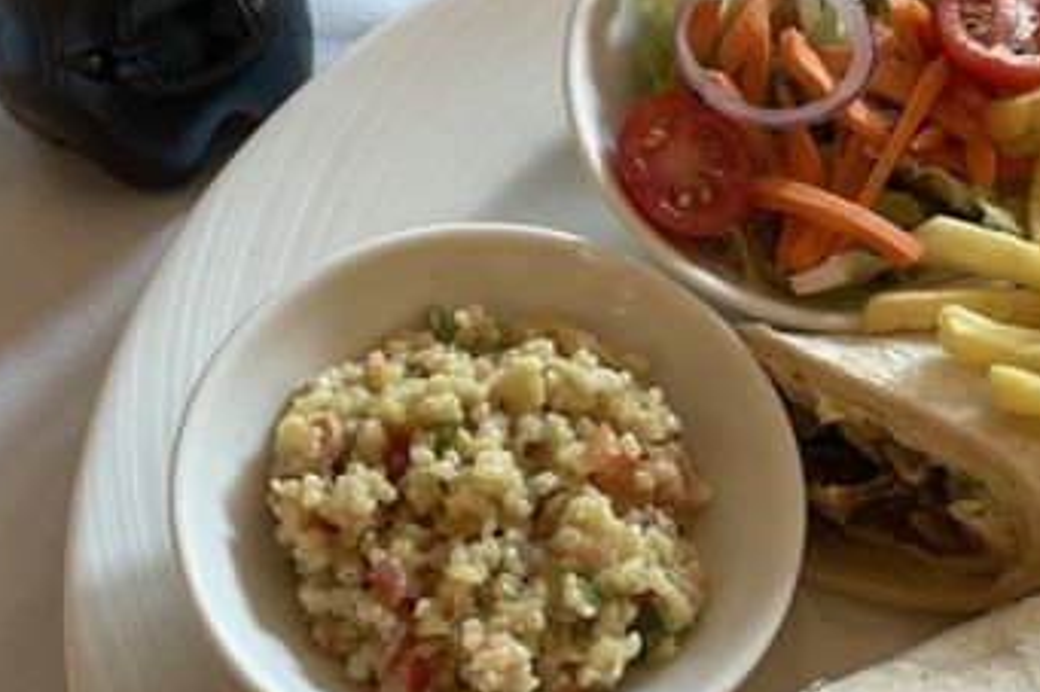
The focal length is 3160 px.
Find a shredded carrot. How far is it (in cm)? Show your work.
Pixel: (837, 217)
Endpoints: (754, 181), (922, 254)
Size in pixels = √((922 - 754)² + (254 - 181)²) = 183 px
True size ≈ 3.2 cm
Depth = focal length × true size / size in pixels = 3160 × 3.2 / 183 = 55.3 cm
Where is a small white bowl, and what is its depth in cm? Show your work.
Pixel: (504, 288)
Endpoints: (169, 483), (803, 501)
Size in pixels = √((803 - 169)² + (501 - 483)²) = 634 px
True size ≈ 10.6 cm
Depth = focal length × true size / size in pixels = 3160 × 10.6 / 634 = 52.8 cm
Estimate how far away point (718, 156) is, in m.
0.567
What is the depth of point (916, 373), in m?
0.540
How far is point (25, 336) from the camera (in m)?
0.596
